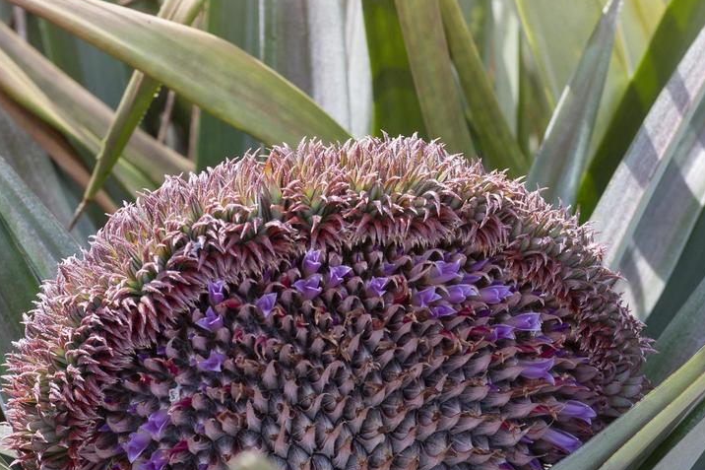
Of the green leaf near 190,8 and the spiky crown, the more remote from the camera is the green leaf.
